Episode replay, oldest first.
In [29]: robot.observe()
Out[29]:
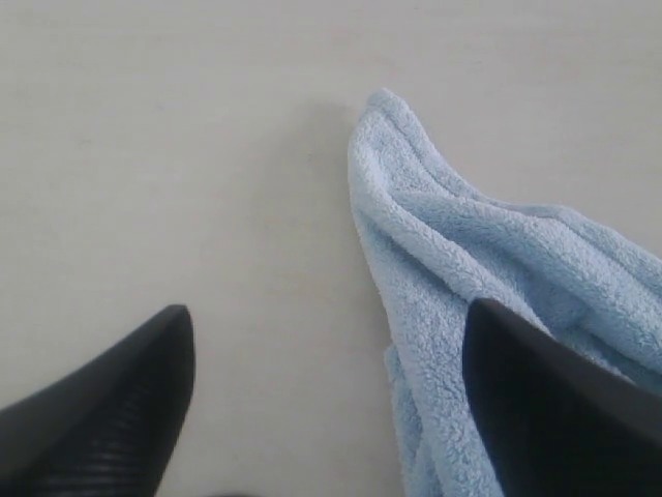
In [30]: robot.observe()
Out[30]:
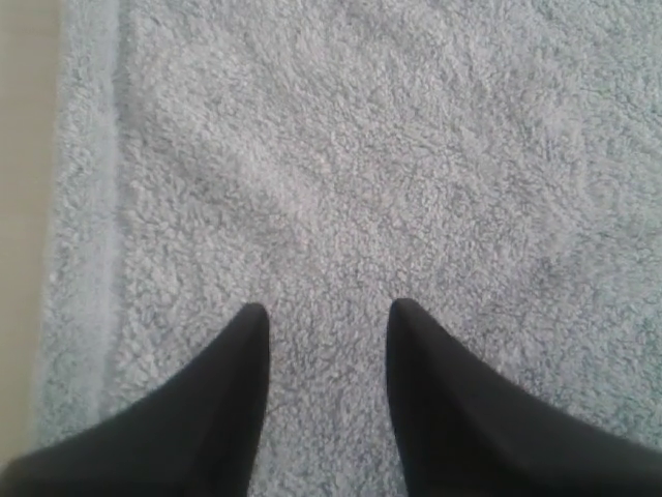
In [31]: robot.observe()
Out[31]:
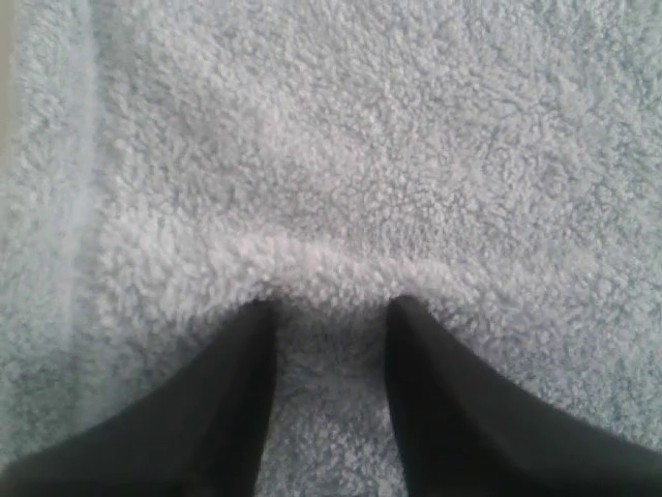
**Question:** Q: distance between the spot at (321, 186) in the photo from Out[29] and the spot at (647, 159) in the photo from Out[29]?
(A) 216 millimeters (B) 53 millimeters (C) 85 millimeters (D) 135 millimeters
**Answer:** A

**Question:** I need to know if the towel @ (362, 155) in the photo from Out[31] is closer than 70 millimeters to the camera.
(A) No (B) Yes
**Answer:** A

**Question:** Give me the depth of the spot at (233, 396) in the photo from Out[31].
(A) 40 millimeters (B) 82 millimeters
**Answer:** B

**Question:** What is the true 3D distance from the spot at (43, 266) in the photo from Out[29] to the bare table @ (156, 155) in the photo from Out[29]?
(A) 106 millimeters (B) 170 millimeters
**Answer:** A

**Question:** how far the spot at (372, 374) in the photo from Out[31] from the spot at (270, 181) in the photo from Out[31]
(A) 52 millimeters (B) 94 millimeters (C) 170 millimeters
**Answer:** A

